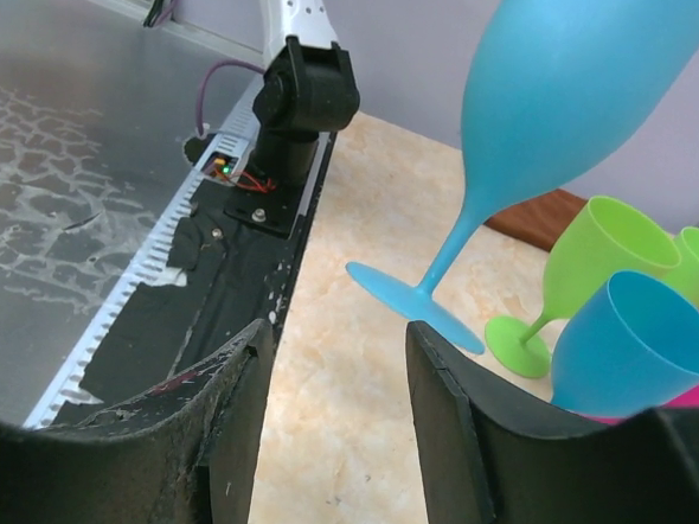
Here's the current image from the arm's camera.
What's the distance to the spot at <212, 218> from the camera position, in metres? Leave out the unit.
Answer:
0.445
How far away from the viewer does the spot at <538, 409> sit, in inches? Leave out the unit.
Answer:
3.1
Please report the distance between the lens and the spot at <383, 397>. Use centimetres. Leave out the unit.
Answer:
37.8
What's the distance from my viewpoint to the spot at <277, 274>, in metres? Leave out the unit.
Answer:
0.432
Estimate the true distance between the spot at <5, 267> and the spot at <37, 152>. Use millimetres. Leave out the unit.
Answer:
142
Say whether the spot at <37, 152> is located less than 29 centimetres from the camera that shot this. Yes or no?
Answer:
no
